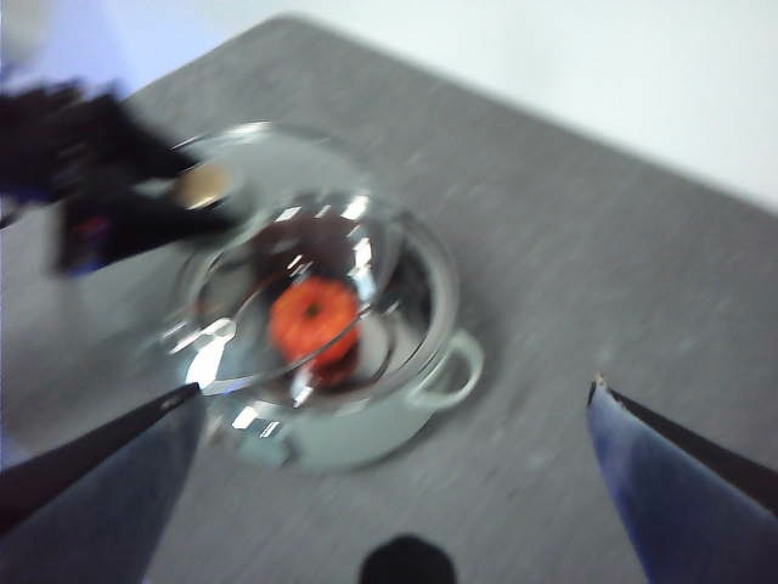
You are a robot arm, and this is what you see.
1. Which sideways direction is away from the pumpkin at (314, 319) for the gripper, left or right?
right
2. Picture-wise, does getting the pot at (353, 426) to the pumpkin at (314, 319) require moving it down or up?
up
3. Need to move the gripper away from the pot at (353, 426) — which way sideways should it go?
right
